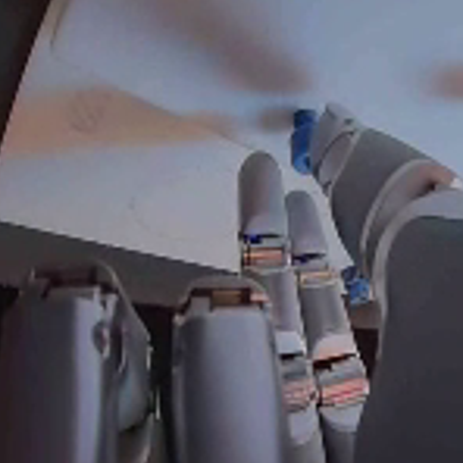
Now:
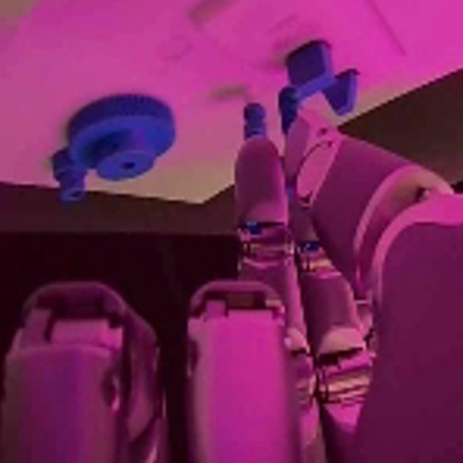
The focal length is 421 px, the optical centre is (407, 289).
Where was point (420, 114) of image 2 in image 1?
out of view
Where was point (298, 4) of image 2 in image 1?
out of view
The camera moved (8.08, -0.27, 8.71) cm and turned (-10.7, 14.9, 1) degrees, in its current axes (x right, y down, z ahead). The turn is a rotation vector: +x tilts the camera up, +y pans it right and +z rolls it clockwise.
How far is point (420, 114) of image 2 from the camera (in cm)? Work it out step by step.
Same point in image 1: out of view, so can't triangulate
Estimated depth ≈ 36.0 cm
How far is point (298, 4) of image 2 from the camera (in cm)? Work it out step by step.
Same point in image 1: out of view, so can't triangulate
Estimated depth ≈ 17.0 cm
